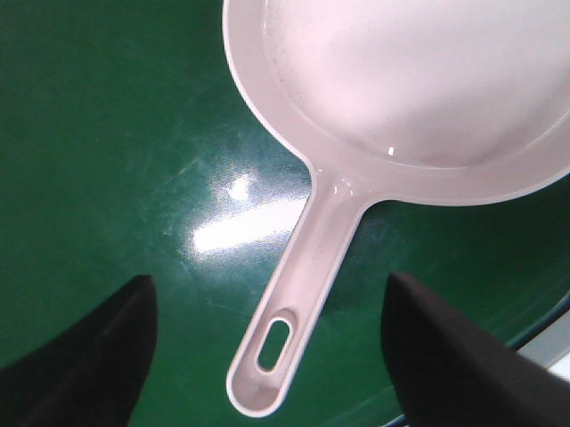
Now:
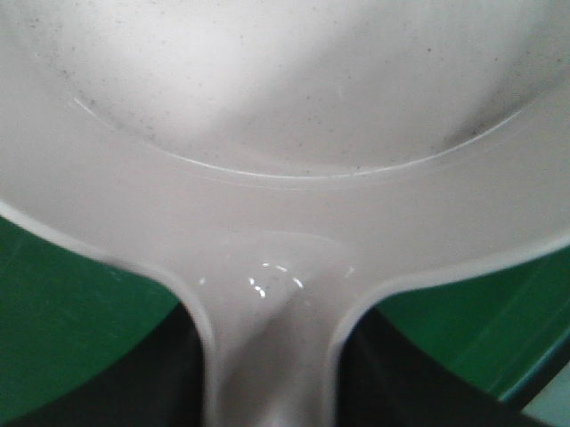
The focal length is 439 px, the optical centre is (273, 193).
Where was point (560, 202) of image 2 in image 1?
[526, 190]
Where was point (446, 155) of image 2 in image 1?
[477, 173]
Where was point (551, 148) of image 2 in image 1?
[531, 171]
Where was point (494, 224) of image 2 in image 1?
[492, 196]
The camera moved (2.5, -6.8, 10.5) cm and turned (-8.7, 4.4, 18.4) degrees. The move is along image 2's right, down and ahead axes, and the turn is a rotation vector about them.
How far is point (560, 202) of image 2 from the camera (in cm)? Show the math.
In image 1: (526, 190)
Lens distortion: small
Without the rotation = (526, 190) rotated by (8.7, -4.4, -18.4) degrees = (465, 51)
Parallax in y = 51 − 202 = -151 px
Pixels from centre = 51 − 193 = -142 px
Depth = (focal length × move down − pixels from centre × move ahead) ÷ parallax = (439 × (-6.8) − (-142) × 10.5) ÷ (-151) = (-2985.2 − (-1491)) ÷ (-151) = -1494.2 ÷ (-151) = 9.9 cm
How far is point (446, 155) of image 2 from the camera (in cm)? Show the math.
In image 1: (477, 173)
Lens distortion: small
Without the rotation = (477, 173) rotated by (8.7, -4.4, -18.4) degrees = (416, 49)
Parallax in y = 49 − 155 = -106 px
Pixels from centre = 49 − 193 = -144 px
Depth = (focal length × move down − pixels from centre × move ahead) ÷ parallax = (439 × (-6.8) − (-144) × 10.5) ÷ (-106) = (-2985.2 − (-1512)) ÷ (-106) = -1473.2 ÷ (-106) = 13.9 cm
